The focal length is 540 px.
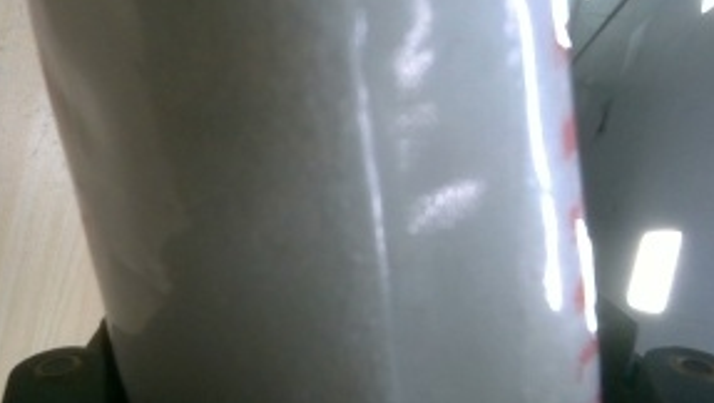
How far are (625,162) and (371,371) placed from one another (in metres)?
3.509

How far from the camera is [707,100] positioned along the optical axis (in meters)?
2.804

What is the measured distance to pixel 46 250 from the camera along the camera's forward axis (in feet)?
0.812

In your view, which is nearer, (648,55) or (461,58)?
(461,58)

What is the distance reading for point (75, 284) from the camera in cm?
27.9

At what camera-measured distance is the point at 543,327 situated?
67mm

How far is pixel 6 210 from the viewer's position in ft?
0.708

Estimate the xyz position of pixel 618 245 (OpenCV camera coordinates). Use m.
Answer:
(1.453, 0.250, 3.222)

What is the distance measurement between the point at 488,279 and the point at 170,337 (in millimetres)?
38

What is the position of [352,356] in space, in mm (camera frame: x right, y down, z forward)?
(-1, 18, 61)

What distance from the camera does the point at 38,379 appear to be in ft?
0.215

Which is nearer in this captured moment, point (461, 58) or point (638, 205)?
point (461, 58)

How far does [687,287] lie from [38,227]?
309.6 centimetres

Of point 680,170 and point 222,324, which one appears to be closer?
point 222,324

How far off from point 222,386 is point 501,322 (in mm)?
34

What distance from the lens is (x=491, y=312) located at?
6.6 centimetres

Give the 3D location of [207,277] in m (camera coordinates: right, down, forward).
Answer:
(-0.017, 0.009, 0.060)

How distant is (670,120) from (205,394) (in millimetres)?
3363

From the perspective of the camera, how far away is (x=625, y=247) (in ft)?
10.402

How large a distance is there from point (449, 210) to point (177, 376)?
38 millimetres

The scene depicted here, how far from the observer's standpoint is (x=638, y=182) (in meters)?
3.145
